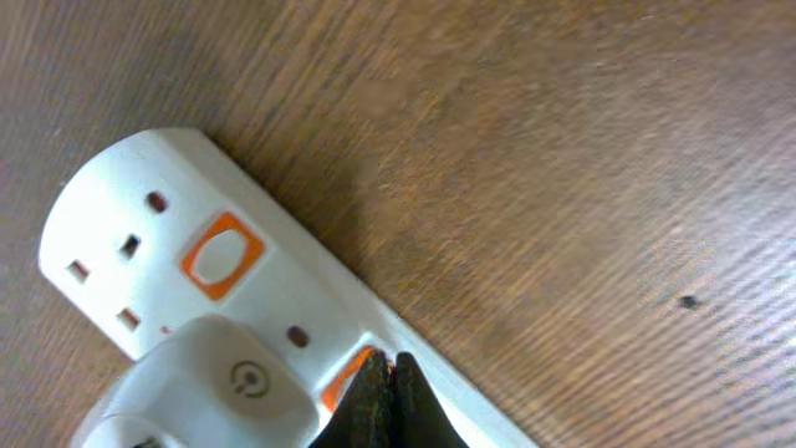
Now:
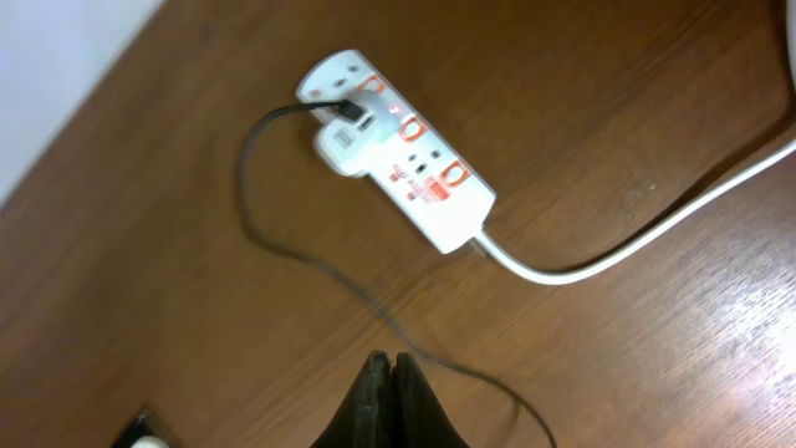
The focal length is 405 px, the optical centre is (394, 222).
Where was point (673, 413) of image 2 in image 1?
out of view
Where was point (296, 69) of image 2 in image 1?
[56, 160]
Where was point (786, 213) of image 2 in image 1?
out of view
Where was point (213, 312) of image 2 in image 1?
out of view
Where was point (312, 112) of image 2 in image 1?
hidden
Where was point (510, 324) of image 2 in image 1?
out of view
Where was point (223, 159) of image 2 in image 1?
out of view
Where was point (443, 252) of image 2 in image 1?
out of view
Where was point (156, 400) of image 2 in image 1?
out of view
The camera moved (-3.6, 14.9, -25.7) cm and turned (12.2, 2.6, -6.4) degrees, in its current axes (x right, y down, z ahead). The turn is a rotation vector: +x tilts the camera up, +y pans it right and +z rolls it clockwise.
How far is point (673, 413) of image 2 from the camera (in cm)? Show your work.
Same point in image 1: out of view, so can't triangulate
Depth by eye ≈ 33.0 cm
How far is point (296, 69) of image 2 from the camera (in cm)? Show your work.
Same point in image 1: (56, 160)
Lens distortion: small
Corrected for the turn = (56, 160) rotated by (-12.2, -2.6, 6.4) degrees = (35, 207)
Parallax in x = 35 - 296 = -261 px
Pixels from centre = 35 - 394 = -359 px
Depth = (focal length * move right - pixels from centre * move ahead) / parallax = (405 * (-3.6) - (-359) * (-25.7)) / (-261) = (-1458 - 9226.3) / (-261) = -10684.3 / (-261) = 40.9 cm
